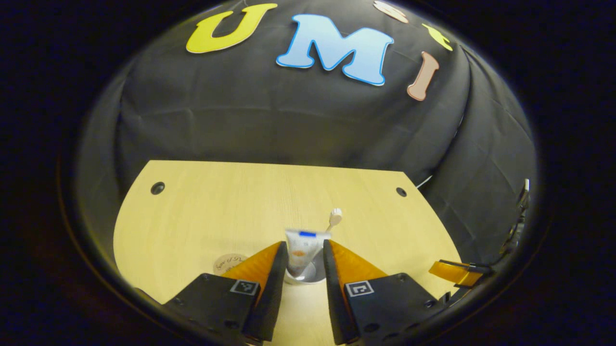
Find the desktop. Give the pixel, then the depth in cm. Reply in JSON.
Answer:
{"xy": [216, 212], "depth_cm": 34.6}

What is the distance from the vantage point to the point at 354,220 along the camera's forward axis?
452 millimetres

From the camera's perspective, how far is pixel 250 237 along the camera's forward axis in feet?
1.046

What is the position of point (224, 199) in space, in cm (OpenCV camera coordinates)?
(-23.5, 7.7, 38.7)

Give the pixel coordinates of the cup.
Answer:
(302, 277)

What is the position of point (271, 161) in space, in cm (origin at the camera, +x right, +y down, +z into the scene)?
(-15.8, -6.8, 65.6)

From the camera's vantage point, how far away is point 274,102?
0.471 m

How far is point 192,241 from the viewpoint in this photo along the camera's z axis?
0.841ft

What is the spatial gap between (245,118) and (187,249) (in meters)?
0.511

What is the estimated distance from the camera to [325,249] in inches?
4.59

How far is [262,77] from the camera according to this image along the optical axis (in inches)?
15.75

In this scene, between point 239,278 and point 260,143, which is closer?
point 239,278

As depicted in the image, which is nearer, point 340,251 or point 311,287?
point 340,251

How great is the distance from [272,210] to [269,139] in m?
0.325

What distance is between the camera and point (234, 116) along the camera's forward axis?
0.484 meters

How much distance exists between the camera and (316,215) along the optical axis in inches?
16.91

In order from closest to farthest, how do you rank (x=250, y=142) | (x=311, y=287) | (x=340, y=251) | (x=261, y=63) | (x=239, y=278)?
(x=239, y=278) → (x=340, y=251) → (x=311, y=287) → (x=261, y=63) → (x=250, y=142)

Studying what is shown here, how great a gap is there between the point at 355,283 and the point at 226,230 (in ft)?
1.152

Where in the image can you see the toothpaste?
(302, 249)

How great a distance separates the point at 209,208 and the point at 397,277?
43.2cm
